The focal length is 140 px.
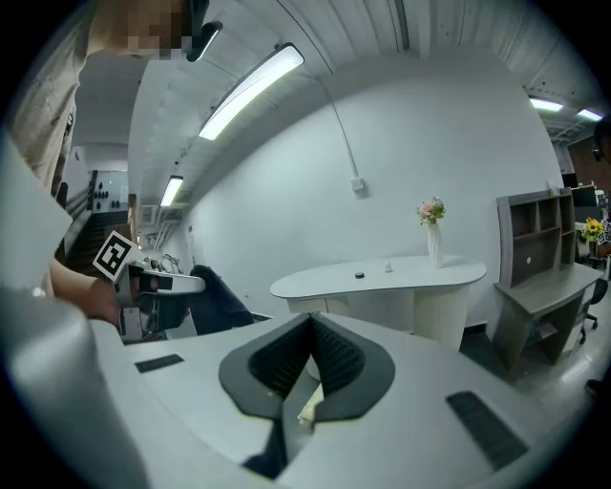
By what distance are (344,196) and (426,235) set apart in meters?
0.679

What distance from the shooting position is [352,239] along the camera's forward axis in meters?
1.125

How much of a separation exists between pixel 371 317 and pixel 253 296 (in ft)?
5.010

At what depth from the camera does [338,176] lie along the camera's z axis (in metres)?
1.115

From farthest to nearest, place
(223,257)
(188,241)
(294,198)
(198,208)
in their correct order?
(188,241) → (198,208) → (223,257) → (294,198)

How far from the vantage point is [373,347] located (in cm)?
6.0

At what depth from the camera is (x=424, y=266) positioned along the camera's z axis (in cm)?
63.0

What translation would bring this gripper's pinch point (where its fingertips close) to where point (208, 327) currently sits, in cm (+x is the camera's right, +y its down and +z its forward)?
(-15.8, 8.5, 8.7)

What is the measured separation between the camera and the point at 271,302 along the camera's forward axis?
171.1 centimetres

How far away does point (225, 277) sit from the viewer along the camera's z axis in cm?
223.9

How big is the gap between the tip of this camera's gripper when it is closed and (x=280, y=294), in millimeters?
685

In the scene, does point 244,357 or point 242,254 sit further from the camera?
point 242,254

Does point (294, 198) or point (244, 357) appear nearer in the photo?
point (244, 357)

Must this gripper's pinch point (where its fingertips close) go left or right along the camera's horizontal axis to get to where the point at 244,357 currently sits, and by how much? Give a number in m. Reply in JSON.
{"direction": "left", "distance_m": 0.021}

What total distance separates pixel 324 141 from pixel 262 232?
1145mm

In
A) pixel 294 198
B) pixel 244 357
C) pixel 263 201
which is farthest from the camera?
pixel 263 201

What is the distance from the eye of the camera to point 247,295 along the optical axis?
196.3 cm

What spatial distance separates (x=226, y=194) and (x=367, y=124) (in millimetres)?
1996

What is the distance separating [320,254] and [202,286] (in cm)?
112.6

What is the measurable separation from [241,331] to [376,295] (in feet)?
3.971

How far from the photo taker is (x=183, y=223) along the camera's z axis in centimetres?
326.9

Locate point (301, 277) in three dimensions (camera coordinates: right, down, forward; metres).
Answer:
(-0.048, 0.236, 1.010)

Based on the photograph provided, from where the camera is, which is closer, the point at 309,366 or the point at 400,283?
the point at 400,283

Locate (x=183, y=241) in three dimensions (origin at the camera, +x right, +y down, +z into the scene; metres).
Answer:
(-3.541, -0.083, 3.402)

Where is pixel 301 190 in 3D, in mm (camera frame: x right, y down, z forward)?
(-64, -500, 1308)

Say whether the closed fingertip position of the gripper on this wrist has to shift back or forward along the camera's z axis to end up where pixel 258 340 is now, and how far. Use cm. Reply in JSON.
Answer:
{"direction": "back", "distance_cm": 3.9}

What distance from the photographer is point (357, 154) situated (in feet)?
3.310
